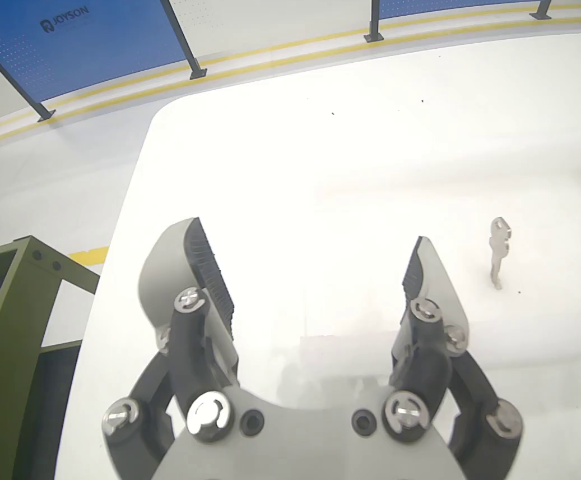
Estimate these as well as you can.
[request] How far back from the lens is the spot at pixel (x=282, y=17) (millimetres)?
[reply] Around 1983 millimetres.
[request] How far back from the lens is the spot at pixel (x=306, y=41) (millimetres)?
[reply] Around 2144 millimetres.
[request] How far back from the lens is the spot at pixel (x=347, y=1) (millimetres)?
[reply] Around 1916 millimetres.
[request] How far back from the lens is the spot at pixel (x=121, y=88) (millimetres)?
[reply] Around 2285 millimetres.
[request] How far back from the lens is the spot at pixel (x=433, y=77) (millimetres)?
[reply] Around 324 millimetres.
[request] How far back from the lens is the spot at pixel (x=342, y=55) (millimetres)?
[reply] Around 2005 millimetres.
